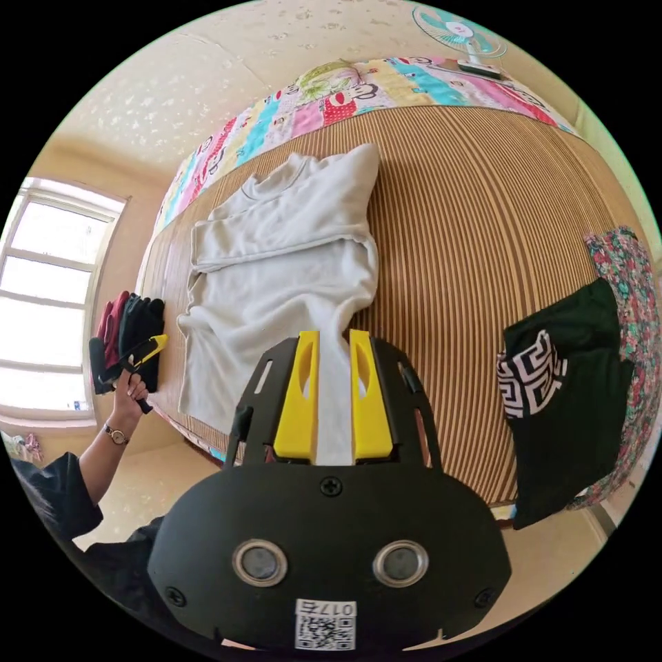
What's the z-distance of the spot at 360,261 from the camera? (in inches) Leave out the unit. -> 8.1
How far is the spot at 354,282 from where the picture was taken? (in inches) Leave out the unit. -> 8.2
Determine the distance from the spot at 368,279 to the spot at 360,261. (in inches) Leave out the unit. -> 1.0
Say whether the spot at 368,279 sits closer to the lens than the spot at 247,266 does. Reply YES or NO. -> YES
What's the range from the camera to the spot at 316,163? (in inches) Leave out the unit. -> 9.5
Give an estimate of the distance between the spot at 247,266 and the spot at 316,163. (in inches) Leave out the unit. -> 8.2
